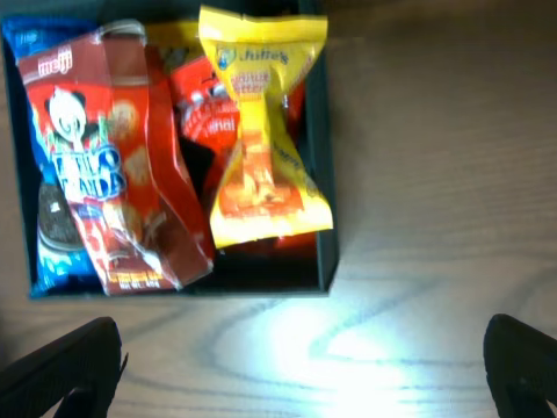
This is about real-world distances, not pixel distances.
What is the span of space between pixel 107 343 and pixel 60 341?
0.013 meters

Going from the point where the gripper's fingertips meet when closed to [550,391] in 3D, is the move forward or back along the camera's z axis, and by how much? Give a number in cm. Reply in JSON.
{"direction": "back", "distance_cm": 3.0}

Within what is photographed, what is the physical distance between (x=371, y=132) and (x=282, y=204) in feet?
0.397

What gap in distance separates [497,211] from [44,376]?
27.0 cm

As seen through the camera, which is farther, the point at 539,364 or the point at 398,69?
the point at 398,69

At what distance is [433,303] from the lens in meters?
0.270

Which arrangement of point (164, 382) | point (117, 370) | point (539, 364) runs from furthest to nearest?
point (164, 382) > point (117, 370) > point (539, 364)

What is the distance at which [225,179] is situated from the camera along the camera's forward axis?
19.2cm

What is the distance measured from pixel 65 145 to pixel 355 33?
204 mm

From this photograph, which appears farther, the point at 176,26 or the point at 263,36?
the point at 176,26

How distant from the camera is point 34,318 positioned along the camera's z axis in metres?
0.356

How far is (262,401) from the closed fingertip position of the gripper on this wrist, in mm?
245

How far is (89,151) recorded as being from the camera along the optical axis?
190mm

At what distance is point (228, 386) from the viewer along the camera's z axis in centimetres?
31.3

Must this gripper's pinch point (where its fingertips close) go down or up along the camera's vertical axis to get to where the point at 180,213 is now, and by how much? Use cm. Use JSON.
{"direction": "up", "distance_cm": 3.2}

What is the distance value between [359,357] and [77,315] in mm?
249

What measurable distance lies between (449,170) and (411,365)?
147 millimetres

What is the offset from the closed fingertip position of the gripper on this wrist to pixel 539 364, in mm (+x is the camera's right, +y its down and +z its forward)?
(45, -5, -26)

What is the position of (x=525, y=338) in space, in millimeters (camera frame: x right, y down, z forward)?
(52, 27, 76)

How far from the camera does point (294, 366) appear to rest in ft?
0.979

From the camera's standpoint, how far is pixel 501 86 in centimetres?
24.9

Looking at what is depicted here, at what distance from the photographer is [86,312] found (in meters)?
0.341

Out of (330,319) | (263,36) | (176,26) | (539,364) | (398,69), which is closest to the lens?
(539,364)

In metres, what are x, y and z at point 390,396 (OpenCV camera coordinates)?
(0.086, 0.143, 0.282)

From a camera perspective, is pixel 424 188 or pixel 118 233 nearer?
pixel 118 233

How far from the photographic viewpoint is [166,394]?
327mm

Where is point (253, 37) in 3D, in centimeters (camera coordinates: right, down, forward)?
(-1.2, -8.4, 18.4)
